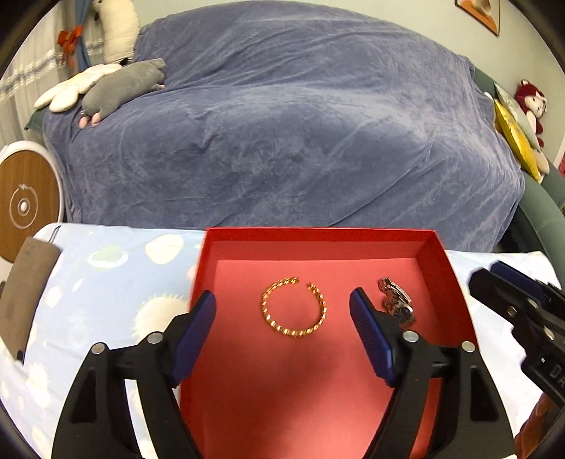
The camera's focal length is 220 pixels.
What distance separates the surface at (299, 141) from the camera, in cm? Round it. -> 56 centimeters
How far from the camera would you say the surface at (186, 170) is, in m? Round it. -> 0.62 meters
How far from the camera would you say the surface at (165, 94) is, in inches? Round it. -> 25 inches
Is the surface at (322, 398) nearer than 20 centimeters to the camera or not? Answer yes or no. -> Yes
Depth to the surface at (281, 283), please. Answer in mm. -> 207 millimeters
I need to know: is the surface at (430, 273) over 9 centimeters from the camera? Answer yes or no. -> Yes
